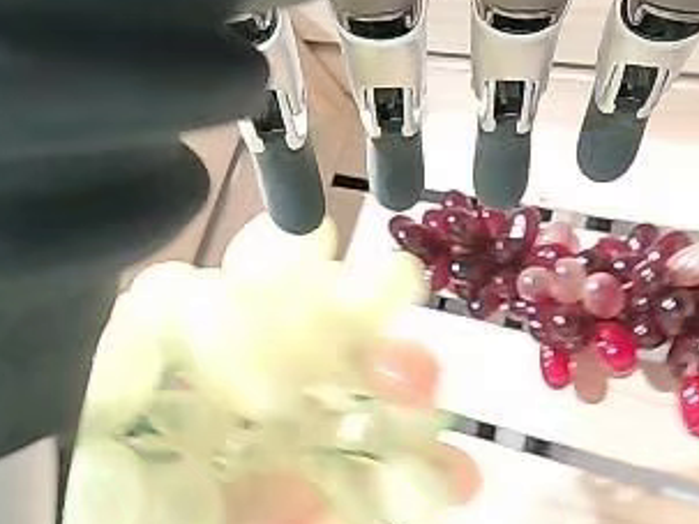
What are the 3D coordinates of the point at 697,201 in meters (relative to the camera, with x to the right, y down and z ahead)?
(0.215, -0.037, 0.434)

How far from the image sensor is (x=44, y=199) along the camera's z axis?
2.18 inches

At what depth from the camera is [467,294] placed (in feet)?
1.45

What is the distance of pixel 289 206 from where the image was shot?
0.560 ft

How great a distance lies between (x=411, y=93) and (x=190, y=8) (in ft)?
0.33

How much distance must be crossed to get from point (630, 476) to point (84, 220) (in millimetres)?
397

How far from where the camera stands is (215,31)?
5.9cm

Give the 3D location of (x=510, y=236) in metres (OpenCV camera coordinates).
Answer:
(0.094, -0.014, 0.420)

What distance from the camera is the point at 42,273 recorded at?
0.06m

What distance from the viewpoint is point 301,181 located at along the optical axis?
167mm

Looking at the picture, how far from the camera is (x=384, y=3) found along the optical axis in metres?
0.12

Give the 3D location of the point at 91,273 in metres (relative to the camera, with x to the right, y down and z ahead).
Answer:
(-0.019, 0.001, 0.058)

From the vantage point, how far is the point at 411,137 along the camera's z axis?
16.2 cm

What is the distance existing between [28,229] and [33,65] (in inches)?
0.45

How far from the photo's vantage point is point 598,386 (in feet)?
1.30

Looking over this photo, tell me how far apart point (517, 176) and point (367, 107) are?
1.90 inches

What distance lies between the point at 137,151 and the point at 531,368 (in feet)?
1.32
